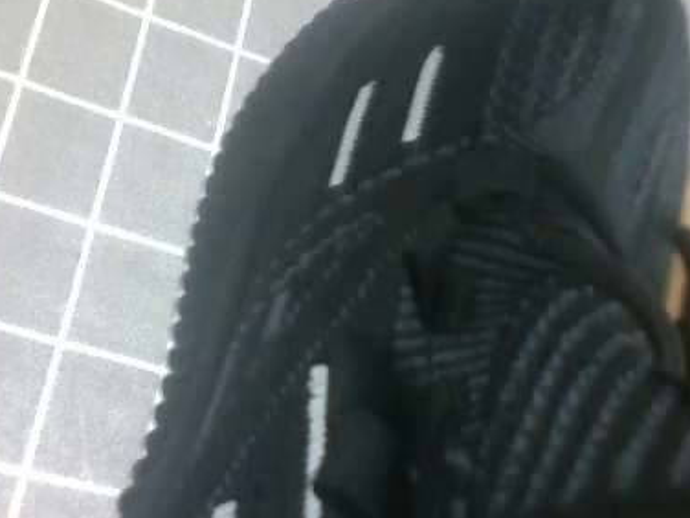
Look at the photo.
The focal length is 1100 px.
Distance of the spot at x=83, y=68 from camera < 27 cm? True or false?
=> false
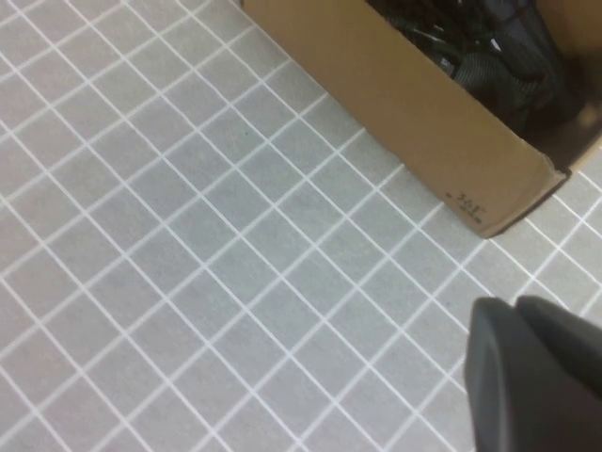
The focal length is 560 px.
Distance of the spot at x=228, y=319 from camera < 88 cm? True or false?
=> true
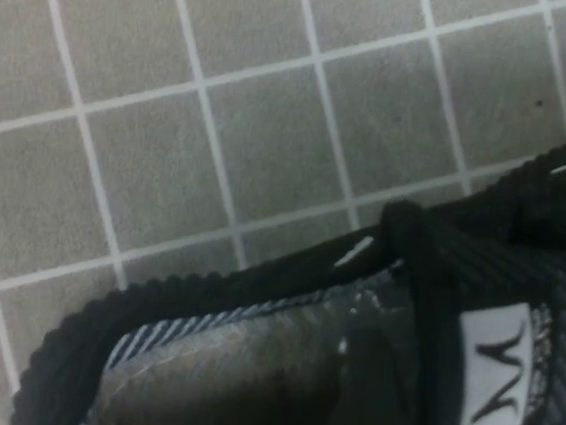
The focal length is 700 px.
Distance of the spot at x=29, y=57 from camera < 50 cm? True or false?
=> true
